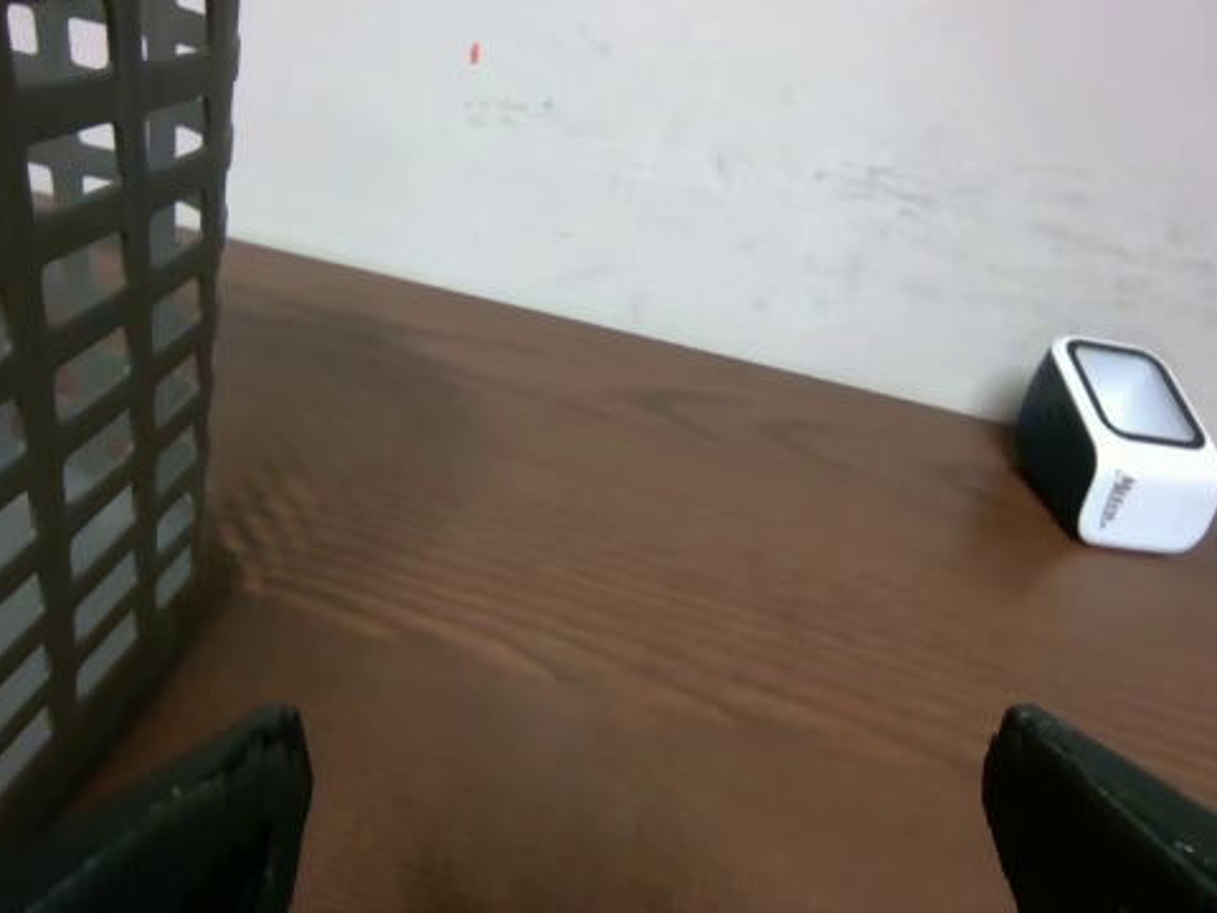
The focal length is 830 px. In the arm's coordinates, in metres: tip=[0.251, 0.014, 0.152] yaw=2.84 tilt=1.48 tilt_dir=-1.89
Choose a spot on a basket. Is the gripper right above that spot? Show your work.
Basket: pixel (31, 115)
Going straight down, the gripper lands: below the picture
Error right in the picture ≈ -0.116 m
Error up in the picture ≈ 0.089 m
Picture right, in the arm's axes = (cos(yaw), sin(yaw)) = (cos(2.84), sin(2.84)) = (-0.955, 0.297)
Picture up, in the arm's axes = (-sin(yaw), cos(yaw)) = (-0.297, -0.955)
Move = error right · picture right + error up · picture up = -0.116 · (-0.955, 0.297) + 0.089 · (-0.297, -0.955) = (0.084, -0.119) m
Goal = tip + move = (0.251, 0.014) + (0.084, -0.119) = (0.335, -0.105) m
Distance to move = √(0.084² + (-0.119)²) = 0.146 m
Lined up (within 0.02 m)? 0.146 ≥ 0.02, so no
